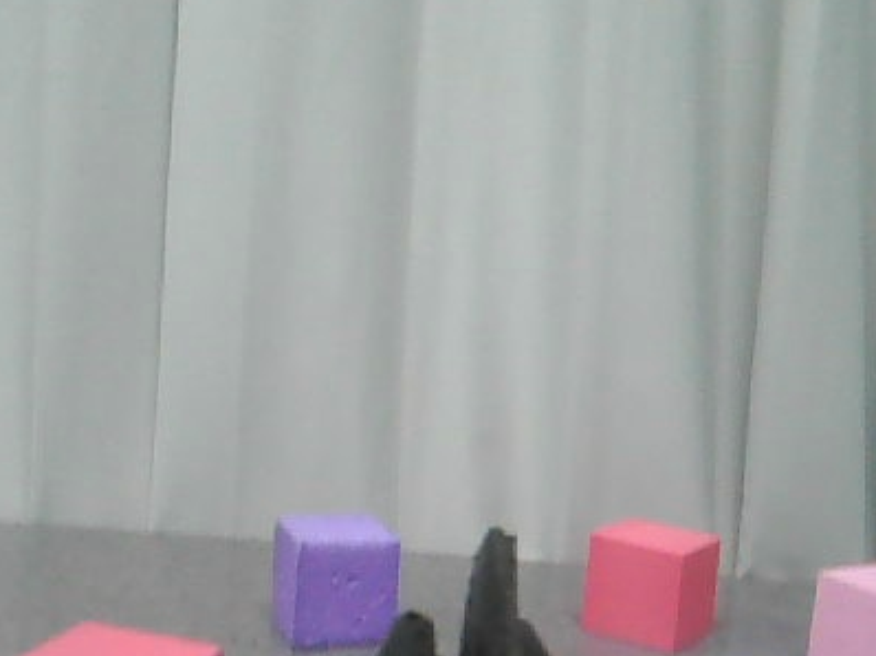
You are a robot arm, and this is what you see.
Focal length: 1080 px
Q: How wide does the red cube seen at (650, 591) measure in cm? Just the number.
A: 8.1
